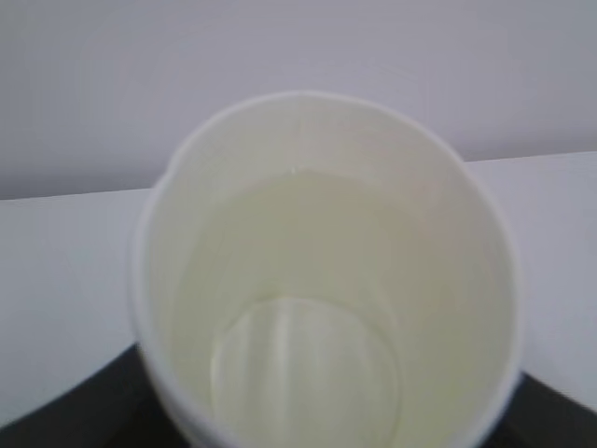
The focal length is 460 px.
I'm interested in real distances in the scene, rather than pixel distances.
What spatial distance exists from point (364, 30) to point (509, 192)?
0.525ft

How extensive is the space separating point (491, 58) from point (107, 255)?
30.6cm

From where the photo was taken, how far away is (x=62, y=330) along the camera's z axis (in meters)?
0.247

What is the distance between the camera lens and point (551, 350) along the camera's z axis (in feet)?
0.749

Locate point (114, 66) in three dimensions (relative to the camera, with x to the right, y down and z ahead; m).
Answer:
(-0.130, -0.100, 0.325)

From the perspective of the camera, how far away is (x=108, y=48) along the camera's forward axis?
0.316 metres

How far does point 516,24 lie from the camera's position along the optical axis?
0.330 m

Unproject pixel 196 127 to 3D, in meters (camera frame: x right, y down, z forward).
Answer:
(-0.080, -0.064, 0.361)

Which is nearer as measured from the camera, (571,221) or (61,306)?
(61,306)

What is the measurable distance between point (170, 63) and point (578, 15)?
0.961ft

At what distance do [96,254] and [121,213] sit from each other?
0.147 ft

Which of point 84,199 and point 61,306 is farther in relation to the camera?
point 84,199

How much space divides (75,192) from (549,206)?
37.1cm

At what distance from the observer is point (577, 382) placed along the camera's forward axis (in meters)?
0.214

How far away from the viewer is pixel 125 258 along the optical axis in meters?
0.294

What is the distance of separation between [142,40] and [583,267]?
1.039 feet

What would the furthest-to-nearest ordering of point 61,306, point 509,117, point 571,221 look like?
point 509,117 > point 571,221 > point 61,306

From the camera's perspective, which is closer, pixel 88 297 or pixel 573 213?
pixel 88 297

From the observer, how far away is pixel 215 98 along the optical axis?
34.6 centimetres

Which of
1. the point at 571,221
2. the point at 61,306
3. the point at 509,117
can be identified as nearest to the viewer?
the point at 61,306

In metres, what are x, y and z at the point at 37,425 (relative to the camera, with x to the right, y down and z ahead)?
(-0.035, 0.029, 0.062)

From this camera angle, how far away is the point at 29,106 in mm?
339

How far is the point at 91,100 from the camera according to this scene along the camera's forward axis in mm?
339
